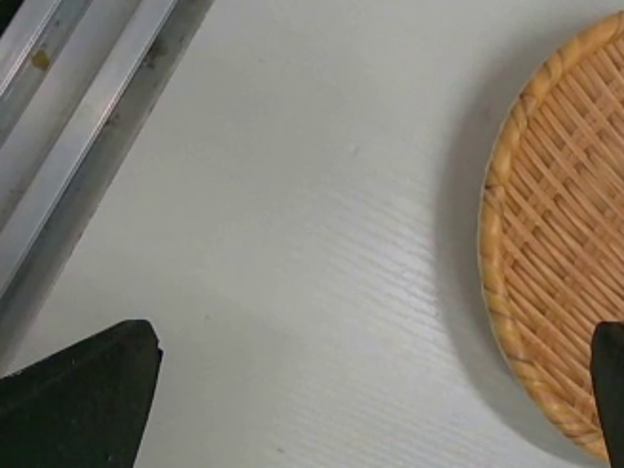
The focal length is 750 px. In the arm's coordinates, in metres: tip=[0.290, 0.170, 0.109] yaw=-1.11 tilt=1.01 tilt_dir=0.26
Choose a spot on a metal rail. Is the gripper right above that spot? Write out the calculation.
Metal rail: at (84, 77)
Spot straight below the gripper: (302, 333)
Gap right in the image ≈ -0.072 m
Gap up in the image ≈ 0.089 m
Image right, in the arm's axes = (cos(yaw), sin(yaw)) = (cos(-1.11), sin(-1.11)) = (0.445, -0.896)
Image up, in the arm's axes = (-sin(yaw), cos(yaw)) = (0.896, 0.445)
Move = gap right * image right + gap up * image up = -0.072 * (0.445, -0.896) + 0.089 * (0.896, 0.445) = (0.048, 0.104) m
Goal = tip + move = (0.290, 0.170) + (0.048, 0.104) = (0.338, 0.274) m
Distance to move = sqrt(0.048^2 + 0.104^2) = 0.115 m
Lined up (within 0.02 m)? 0.115 >= 0.02, so no
